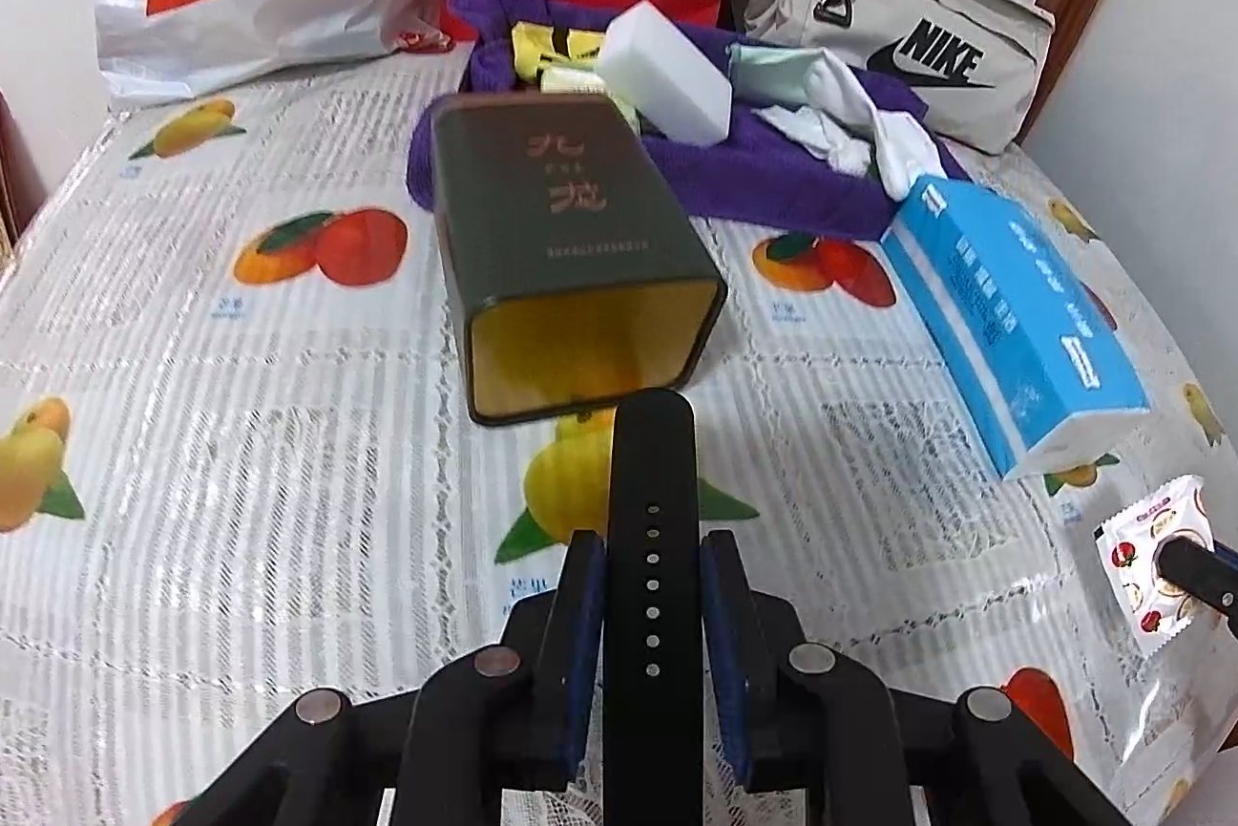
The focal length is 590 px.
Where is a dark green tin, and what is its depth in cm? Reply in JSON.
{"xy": [562, 232], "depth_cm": 16.7}
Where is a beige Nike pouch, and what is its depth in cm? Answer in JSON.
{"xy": [897, 23], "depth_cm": 39.0}
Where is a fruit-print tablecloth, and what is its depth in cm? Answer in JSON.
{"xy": [183, 406], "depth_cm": 16.9}
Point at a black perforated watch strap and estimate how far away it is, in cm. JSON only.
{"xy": [653, 499], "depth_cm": 13.2}
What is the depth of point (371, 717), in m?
0.070
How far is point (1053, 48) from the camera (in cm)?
54.3
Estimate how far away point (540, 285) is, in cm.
15.4
